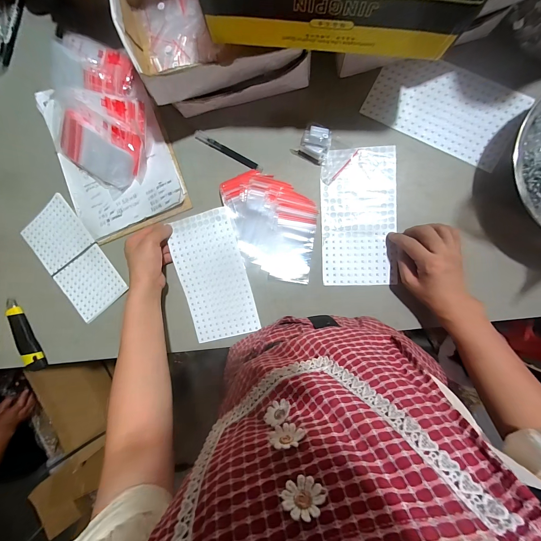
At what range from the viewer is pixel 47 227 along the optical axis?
508mm

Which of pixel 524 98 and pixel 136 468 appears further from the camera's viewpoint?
pixel 524 98

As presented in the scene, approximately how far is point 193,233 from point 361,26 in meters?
0.37

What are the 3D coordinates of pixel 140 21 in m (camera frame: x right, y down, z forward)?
(-0.199, -0.382, 0.390)

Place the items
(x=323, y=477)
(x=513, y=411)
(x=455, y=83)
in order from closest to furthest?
(x=323, y=477)
(x=513, y=411)
(x=455, y=83)

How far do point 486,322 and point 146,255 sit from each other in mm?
516

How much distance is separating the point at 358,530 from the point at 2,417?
1.26m

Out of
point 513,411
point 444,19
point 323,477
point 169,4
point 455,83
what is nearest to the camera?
point 323,477

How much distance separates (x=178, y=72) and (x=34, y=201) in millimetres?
471

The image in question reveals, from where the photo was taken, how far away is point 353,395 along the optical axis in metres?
0.22

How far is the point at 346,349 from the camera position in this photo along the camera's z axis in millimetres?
266

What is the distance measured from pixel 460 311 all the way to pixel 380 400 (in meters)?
0.25

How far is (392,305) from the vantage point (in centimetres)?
45.4

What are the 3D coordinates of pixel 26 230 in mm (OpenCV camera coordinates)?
(-495, -81, 519)

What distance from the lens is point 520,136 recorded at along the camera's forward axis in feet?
1.18

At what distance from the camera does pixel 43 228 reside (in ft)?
1.67

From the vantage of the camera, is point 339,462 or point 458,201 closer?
point 339,462

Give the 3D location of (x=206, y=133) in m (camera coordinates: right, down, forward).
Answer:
(-0.115, -0.248, 0.463)

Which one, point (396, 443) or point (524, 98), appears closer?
point (396, 443)

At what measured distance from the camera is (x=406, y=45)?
0.32 m

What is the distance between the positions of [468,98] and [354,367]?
1.586ft

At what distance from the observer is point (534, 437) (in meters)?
0.24

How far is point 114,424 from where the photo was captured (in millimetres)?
335
